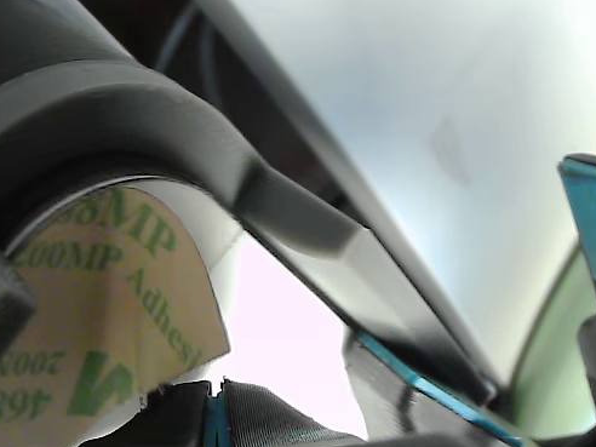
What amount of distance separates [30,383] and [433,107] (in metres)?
0.251

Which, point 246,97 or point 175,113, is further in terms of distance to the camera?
point 246,97

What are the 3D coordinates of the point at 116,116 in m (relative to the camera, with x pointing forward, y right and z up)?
(0.106, -0.023, 0.014)

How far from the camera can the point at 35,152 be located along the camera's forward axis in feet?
0.326

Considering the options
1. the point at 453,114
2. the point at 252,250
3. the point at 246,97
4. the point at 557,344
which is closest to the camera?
the point at 252,250

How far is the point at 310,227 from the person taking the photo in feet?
0.404

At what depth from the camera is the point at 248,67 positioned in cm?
26.2

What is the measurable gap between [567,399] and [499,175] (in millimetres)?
219

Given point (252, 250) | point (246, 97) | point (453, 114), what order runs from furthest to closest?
point (453, 114) > point (246, 97) > point (252, 250)

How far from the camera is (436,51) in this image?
315mm

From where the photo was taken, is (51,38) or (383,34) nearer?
(51,38)

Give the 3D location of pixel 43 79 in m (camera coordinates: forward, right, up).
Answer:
(0.103, -0.033, 0.019)

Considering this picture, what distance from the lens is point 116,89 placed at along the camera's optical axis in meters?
0.104

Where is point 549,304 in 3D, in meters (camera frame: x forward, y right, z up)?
(0.522, 0.164, -0.052)

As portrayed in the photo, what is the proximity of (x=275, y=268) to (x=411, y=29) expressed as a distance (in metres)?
0.188

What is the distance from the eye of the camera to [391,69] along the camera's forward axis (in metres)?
0.303

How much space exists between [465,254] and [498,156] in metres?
0.054

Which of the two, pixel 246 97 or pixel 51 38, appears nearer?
pixel 51 38

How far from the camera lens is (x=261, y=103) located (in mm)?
275

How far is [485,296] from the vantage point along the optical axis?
448 millimetres

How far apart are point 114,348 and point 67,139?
3.1 cm

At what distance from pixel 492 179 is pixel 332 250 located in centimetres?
28.6

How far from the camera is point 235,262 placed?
127 millimetres
